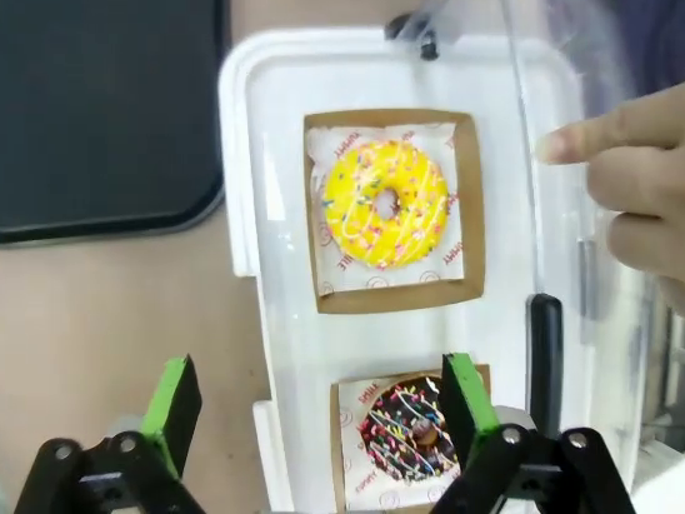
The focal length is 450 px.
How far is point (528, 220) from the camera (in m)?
0.372
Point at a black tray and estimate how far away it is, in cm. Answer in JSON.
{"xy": [95, 41], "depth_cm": 31.7}
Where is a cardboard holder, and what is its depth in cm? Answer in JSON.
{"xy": [435, 294], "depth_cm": 33.9}
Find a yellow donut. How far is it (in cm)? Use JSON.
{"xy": [395, 241], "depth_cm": 31.6}
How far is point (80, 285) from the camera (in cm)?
31.8
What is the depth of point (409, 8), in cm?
35.8
